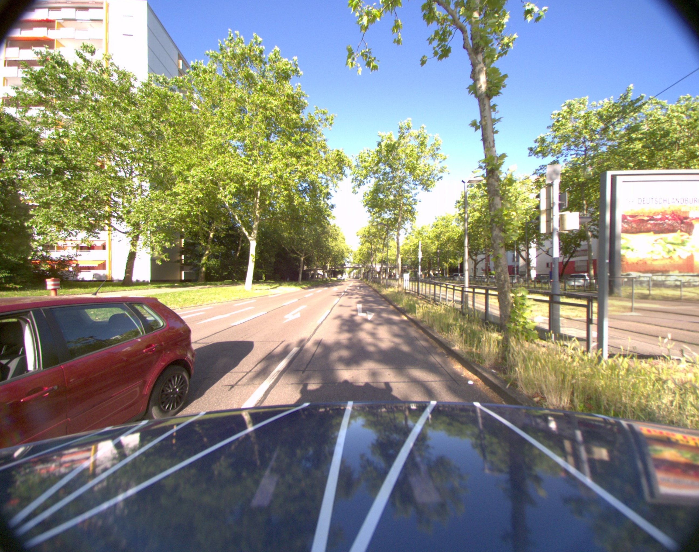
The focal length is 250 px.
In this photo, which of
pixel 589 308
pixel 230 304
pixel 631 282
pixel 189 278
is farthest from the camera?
pixel 189 278

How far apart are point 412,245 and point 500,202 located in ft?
198

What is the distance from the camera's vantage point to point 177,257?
40898 millimetres

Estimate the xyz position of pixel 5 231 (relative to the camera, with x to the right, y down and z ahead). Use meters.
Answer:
(-19.23, -2.63, 13.66)

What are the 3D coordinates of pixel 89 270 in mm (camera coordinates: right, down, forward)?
(-37690, -1175, 35390)

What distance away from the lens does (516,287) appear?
2170 centimetres

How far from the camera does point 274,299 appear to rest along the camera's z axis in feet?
62.7

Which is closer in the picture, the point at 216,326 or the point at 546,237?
the point at 546,237

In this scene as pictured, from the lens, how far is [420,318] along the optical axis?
25.6 ft

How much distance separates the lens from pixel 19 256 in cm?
1377

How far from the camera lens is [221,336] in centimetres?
741

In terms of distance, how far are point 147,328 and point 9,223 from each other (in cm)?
2014

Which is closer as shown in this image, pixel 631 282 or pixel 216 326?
pixel 631 282

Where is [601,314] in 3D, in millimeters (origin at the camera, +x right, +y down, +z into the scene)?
(3381, 487, 3310)

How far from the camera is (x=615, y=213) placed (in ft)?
10.4

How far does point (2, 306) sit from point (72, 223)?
4875mm

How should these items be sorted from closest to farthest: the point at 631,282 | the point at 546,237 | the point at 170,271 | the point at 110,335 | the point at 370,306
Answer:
1. the point at 110,335
2. the point at 631,282
3. the point at 546,237
4. the point at 370,306
5. the point at 170,271

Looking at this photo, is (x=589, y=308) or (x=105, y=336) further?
(x=589, y=308)

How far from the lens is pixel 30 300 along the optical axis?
1281cm

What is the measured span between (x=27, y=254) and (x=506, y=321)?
23.5 meters

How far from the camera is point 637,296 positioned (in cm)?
319

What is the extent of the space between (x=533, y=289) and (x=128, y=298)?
27669 millimetres

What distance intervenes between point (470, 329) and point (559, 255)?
2.54m
